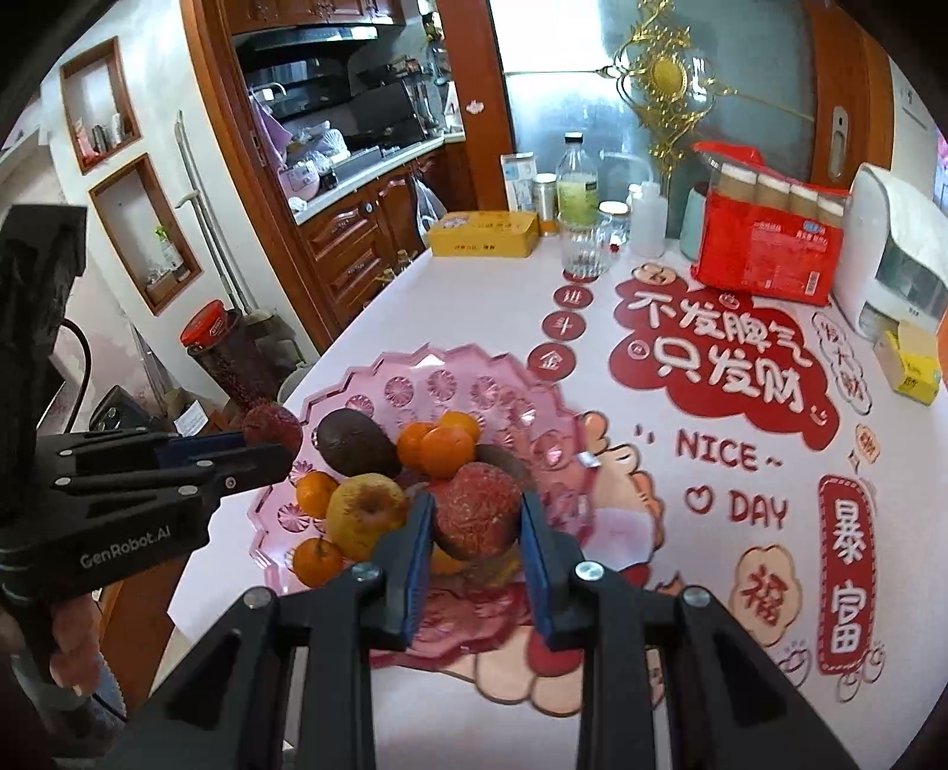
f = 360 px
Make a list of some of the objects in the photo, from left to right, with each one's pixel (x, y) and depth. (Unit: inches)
- orange tangerine: [314, 490], 10.7 in
- orange tangerine: [316, 561], 8.7 in
- dark green avocado: [348, 440], 11.4 in
- orange tangerine: [408, 449], 12.0 in
- orange tangerine: [444, 450], 10.8 in
- orange tangerine: [464, 421], 12.3 in
- yellow cardboard box: [479, 233], 22.5 in
- dark green avocado: [497, 456], 11.3 in
- pink plastic fruit plate: [520, 413], 12.2 in
- metal can: [544, 185], 21.7 in
- clear plastic bottle: [577, 173], 19.8 in
- clear drinking glass: [587, 252], 19.3 in
- clear plastic bottle: [648, 222], 19.4 in

